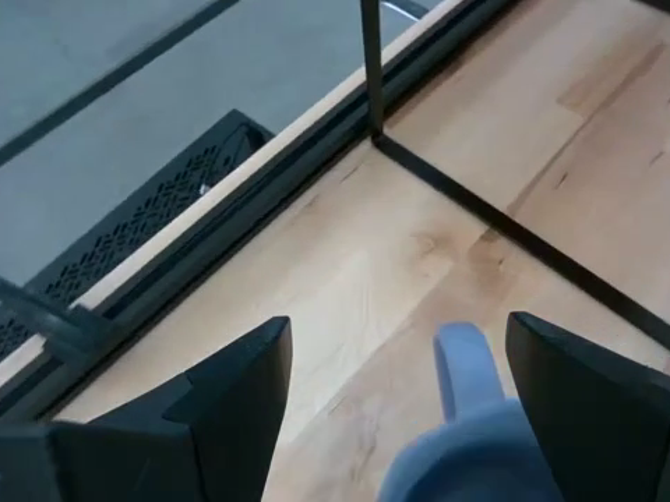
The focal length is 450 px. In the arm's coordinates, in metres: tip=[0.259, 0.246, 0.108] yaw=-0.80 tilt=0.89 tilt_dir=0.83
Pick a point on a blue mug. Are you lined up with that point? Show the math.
Blue mug: at (462, 439)
Where the gripper would land if lowered straight down: (395, 424)
Gap right in the image ~ 0.016 m
Gap up in the image ~ -0.021 m
Image right, in the arm's axes = (cos(yaw), sin(yaw)) = (cos(-0.80), sin(-0.80)) = (0.697, -0.717)
Image up, in the arm's axes = (-sin(yaw), cos(yaw)) = (0.717, 0.697)
Move = gap right * image right + gap up * image up = 0.016 * (0.697, -0.717) + (-0.021) * (0.717, 0.697) = (-0.004, -0.026) m
New position = tip + move = (0.259, 0.246) + (-0.004, -0.026) = (0.255, 0.220) m
Length of the move = sqrt((-0.004)**2 + (-0.026)**2) = 0.026 m
Lined up (within 0.02 m)? 0.026 >= 0.02, so no
